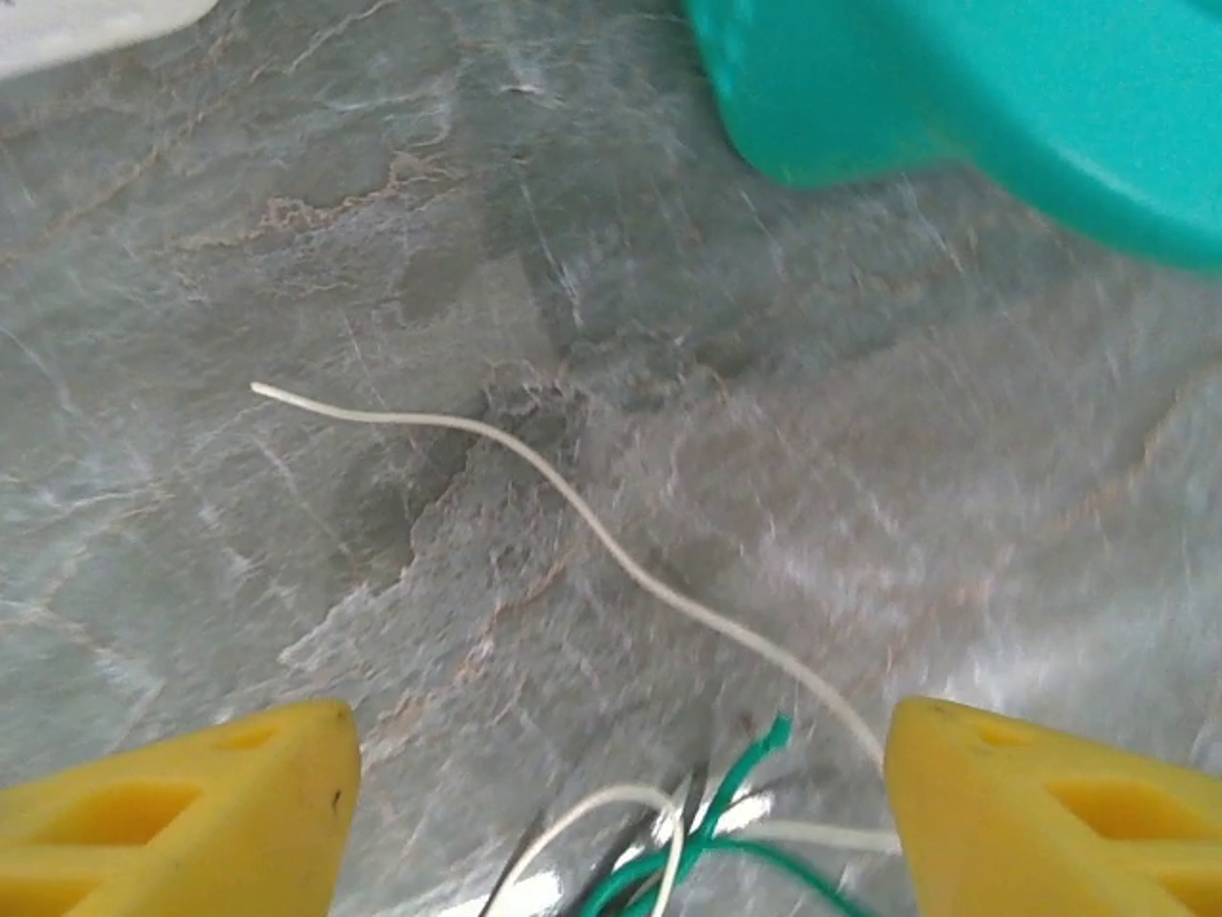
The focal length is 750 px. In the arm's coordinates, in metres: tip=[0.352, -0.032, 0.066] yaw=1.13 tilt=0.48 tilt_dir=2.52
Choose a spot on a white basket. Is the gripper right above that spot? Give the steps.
White basket: at (44, 33)
Spot straight below the gripper: (595, 641)
Gap right in the image ≈ -0.086 m
Gap up in the image ≈ 0.100 m
Image right, in the arm's axes = (cos(yaw), sin(yaw)) = (cos(1.13), sin(1.13)) = (0.427, 0.904)
Image up, in the arm's axes = (-sin(yaw), cos(yaw)) = (-0.904, 0.427)
Move = gap right · image right + gap up · image up = -0.086 · (0.427, 0.904) + 0.100 · (-0.904, 0.427) = (-0.127, -0.035) m
Target = tip + move = (0.352, -0.032) + (-0.127, -0.035) = (0.225, -0.067) m
Length of the move = √((-0.127)² + (-0.035)²) = 0.132 m
Lined up (within 0.02 m)? 0.132 ≥ 0.02, so no
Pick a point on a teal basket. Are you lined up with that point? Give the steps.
Teal basket: at (804, 104)
Spot straight below the gripper: (595, 641)
Gap right in the image ≈ 0.027 m
Gap up in the image ≈ 0.087 m
Image right, in the arm's axes = (cos(yaw), sin(yaw)) = (cos(1.13), sin(1.13)) = (0.427, 0.904)
Image up, in the arm's axes = (-sin(yaw), cos(yaw)) = (-0.904, 0.427)
Move = gap right · image right + gap up · image up = 0.027 · (0.427, 0.904) + 0.087 · (-0.904, 0.427) = (-0.067, 0.062) m
Target = tip + move = (0.352, -0.032) + (-0.067, 0.062) = (0.285, 0.030) m
Length of the move = √((-0.067)² + 0.062²) = 0.091 m
Lined up (within 0.02 m)? 0.091 ≥ 0.02, so no
